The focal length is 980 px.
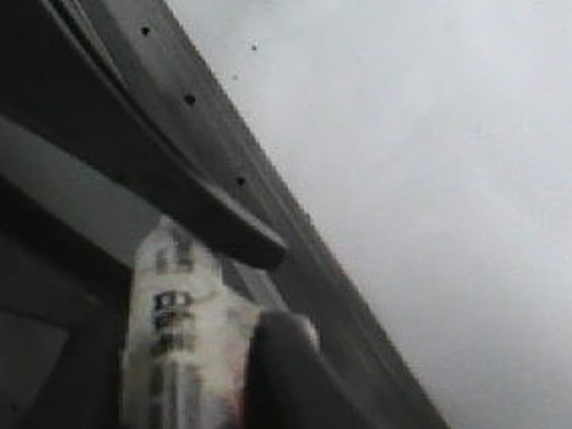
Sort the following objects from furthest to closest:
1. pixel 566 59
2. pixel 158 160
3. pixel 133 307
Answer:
pixel 566 59 → pixel 158 160 → pixel 133 307

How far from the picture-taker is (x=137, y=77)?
1.014 ft

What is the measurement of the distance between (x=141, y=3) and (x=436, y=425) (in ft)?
0.514

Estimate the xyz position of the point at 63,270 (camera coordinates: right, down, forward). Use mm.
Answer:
(-37, 10, 164)

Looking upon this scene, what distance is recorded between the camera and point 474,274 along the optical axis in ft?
0.815

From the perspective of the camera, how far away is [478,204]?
0.808 ft

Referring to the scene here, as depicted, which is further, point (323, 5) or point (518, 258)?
point (323, 5)

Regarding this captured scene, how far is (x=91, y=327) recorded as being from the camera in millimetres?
109

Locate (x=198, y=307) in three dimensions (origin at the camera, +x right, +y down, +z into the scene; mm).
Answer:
(-10, 10, 113)

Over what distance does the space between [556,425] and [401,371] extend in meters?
0.040

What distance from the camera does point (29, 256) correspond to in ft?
0.529

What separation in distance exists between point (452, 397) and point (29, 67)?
144 mm

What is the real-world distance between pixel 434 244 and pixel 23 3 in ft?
0.441

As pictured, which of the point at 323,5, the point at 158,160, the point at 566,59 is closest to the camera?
the point at 158,160

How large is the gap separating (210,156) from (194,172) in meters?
0.121

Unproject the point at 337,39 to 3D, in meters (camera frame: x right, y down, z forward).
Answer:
(0.014, -0.048, 0.268)

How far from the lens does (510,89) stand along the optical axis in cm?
23.9

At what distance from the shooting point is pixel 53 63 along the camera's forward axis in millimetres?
159

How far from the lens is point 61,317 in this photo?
0.168m

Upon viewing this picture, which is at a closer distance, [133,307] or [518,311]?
[133,307]

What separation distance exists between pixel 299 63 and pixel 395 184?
46mm

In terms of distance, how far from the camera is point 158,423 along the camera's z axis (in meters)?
0.096

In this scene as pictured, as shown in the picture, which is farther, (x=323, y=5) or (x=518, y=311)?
(x=323, y=5)
